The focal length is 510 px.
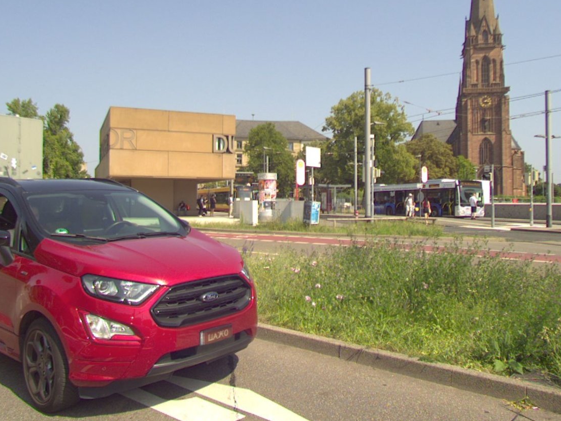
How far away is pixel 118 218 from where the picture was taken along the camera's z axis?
5.52 m

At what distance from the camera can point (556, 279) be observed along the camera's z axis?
630 centimetres

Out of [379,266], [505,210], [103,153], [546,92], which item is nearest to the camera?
[379,266]

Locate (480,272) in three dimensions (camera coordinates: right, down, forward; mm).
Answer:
(2508, 750, 6497)

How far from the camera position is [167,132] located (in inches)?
1413

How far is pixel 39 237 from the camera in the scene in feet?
12.2

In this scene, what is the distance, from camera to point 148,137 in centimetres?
3541

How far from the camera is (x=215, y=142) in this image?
37.3 m

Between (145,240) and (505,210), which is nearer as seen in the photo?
(145,240)

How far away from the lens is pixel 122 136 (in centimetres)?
3468

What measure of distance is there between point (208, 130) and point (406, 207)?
15.5 metres

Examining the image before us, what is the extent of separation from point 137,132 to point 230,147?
6.85 meters

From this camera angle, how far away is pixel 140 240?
389 cm

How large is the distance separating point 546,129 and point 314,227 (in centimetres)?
1535

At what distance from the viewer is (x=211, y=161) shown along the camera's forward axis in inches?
1464

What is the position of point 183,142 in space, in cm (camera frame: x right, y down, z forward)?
(-709, -479, 3637)

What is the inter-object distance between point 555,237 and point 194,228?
72.0 feet

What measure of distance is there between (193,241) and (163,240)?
242mm

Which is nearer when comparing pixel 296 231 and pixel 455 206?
pixel 296 231

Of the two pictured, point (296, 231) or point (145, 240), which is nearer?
point (145, 240)

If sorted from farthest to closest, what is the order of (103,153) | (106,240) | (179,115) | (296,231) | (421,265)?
(103,153), (179,115), (296,231), (421,265), (106,240)

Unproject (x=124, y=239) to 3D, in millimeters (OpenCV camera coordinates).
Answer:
(-1190, 217, 3825)

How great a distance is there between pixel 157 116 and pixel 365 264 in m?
31.2
